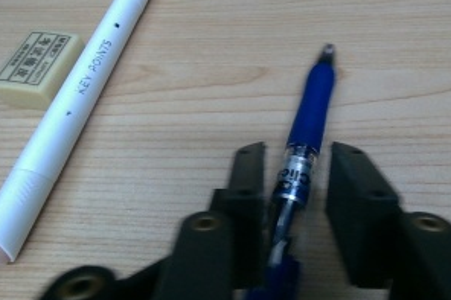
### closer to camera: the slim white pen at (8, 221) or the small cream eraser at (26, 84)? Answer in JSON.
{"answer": "slim white pen"}

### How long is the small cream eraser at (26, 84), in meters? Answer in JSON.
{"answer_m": 0.036}

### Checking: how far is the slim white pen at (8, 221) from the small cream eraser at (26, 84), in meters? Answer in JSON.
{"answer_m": 0.054}

